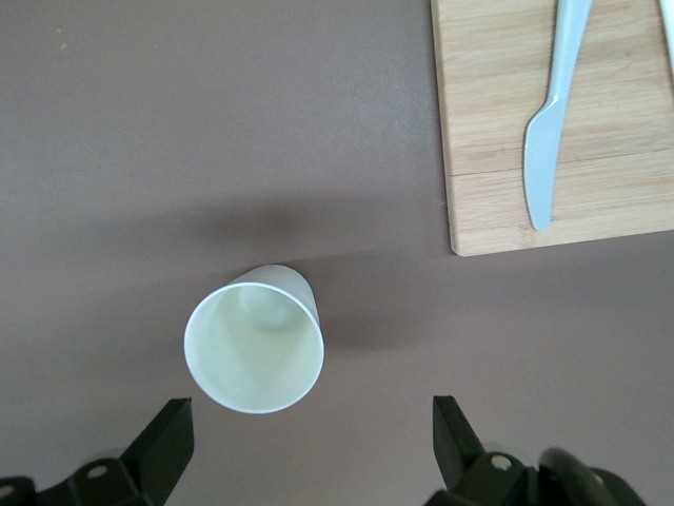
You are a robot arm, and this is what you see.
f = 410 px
Considering only horizontal position, should the wooden cutting board located at (614, 185) be moved right or left to be centred in the frame?

left

Measured from the camera's view, what's the offset of the wooden cutting board located at (614, 185) from the cup located at (254, 339) in left/right, up/down and forward/back?

right 0.242 m, then up 0.106 m, then back 0.017 m

